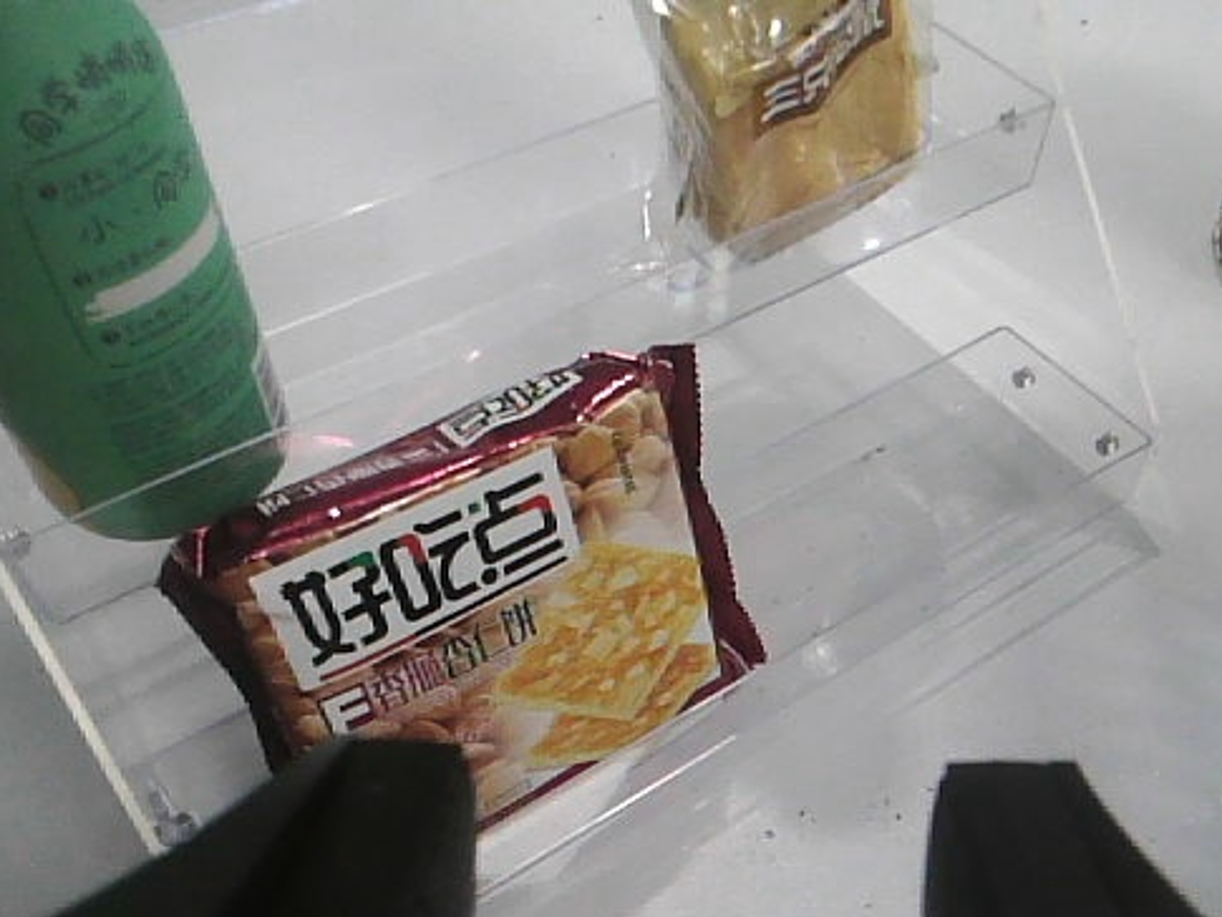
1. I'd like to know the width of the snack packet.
13.7 centimetres
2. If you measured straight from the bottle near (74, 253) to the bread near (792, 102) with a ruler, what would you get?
19.1 centimetres
